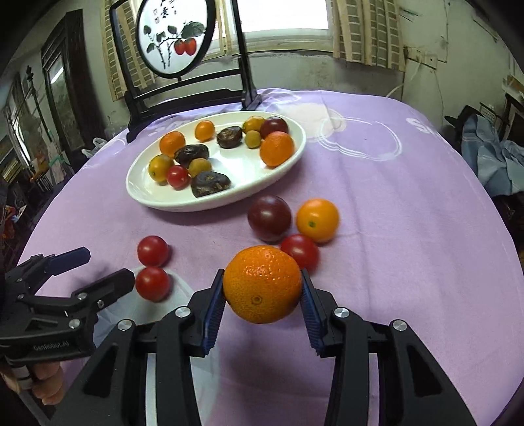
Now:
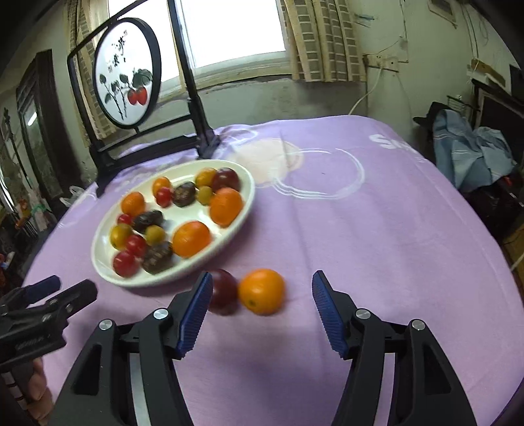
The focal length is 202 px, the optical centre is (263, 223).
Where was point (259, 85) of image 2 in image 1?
[298, 58]
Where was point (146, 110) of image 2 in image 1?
[193, 61]
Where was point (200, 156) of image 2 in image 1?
[244, 109]
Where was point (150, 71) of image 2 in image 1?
[203, 24]
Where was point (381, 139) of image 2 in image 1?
[416, 123]
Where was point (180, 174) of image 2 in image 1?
[224, 121]
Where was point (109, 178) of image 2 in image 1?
[142, 125]
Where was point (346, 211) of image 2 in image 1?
[387, 172]
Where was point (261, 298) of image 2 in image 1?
[320, 221]
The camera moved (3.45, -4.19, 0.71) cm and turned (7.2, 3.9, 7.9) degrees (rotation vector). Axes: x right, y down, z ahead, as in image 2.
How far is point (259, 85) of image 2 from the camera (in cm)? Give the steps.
Same point in image 1: (298, 58)
Lens distortion: too large to triangulate
Depth by eye ≈ 82.8 cm
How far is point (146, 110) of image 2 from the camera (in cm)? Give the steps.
Same point in image 1: (193, 61)
Lens distortion: too large to triangulate
Depth by eye ≈ 33.3 cm
